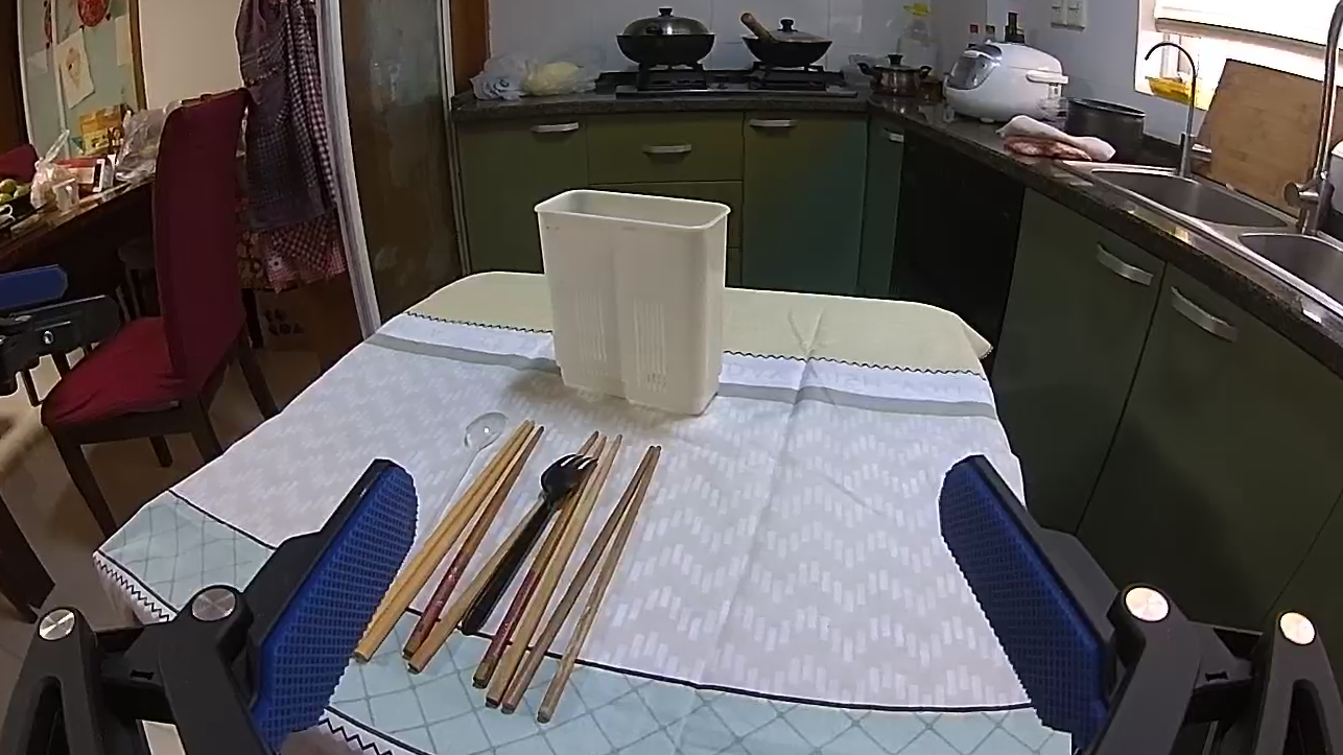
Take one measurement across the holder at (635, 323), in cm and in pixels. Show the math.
Real size: about 16.8 cm
Edges: (626, 401), (632, 193)
Size in the image = sqrt((632 - 626)^2 + (401 - 193)^2) = 208 px
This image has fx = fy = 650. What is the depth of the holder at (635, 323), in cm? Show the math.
Depth = focal length * real size / size in the image = 650 * 16.8 / 208 = 52.5 cm
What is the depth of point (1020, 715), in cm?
23.3
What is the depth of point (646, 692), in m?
0.273
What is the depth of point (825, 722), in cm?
25.1
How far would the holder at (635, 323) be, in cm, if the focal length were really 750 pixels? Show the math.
Depth = focal length * real size / size in the image = 750 * 16.8 / 208 = 60.6 cm
